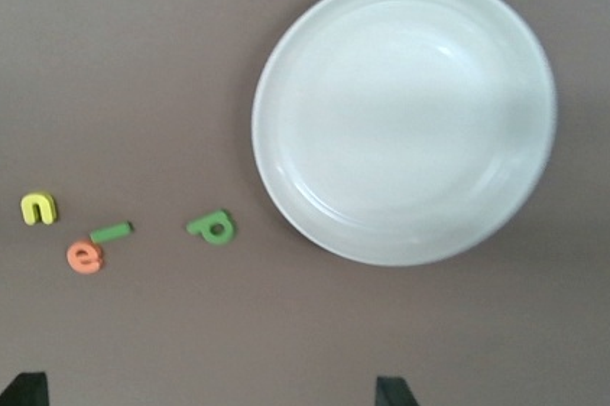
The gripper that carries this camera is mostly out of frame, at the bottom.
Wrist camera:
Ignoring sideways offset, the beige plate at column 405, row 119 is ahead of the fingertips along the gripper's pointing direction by 237mm.
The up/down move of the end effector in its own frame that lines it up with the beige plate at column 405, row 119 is 79mm up.
